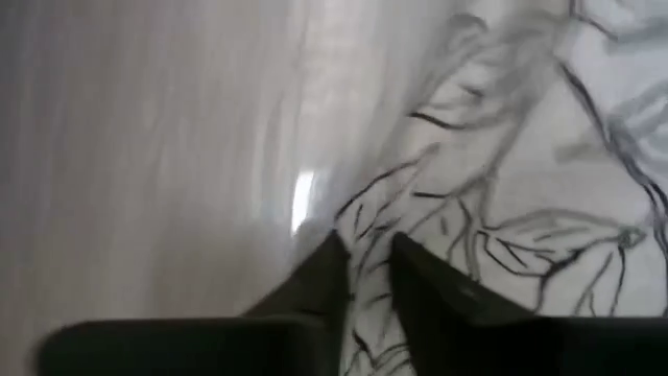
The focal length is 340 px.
[request] depth from camera for the spot at pixel 116,174
(a) 0.028 meters
(b) 0.108 meters
(c) 0.055 meters
[reply] b
[request] depth from camera for the spot at pixel 409,277
(a) 0.294 meters
(b) 0.083 meters
(c) 0.156 meters
[reply] b
[request] For this image, is the spot at pixel 242,267 less than 0.2 meters away from the camera?
(a) Yes
(b) No
[reply] a
[request] Let me know the depth of the spot at pixel 597,218.
(a) 0.030 meters
(b) 0.101 meters
(c) 0.055 meters
[reply] b
[request] What's the depth of the spot at pixel 494,227 in this frame?
(a) 0.204 meters
(b) 0.410 meters
(c) 0.101 meters
[reply] c
[request] Taking depth into account, what's the distance between the spot at pixel 494,227 and the spot at pixel 242,267?
(a) 0.157 meters
(b) 0.078 meters
[reply] b
[request] How far from the spot at pixel 509,287 is the spot at pixel 116,174?
(a) 0.252 meters
(b) 0.128 meters
[reply] b
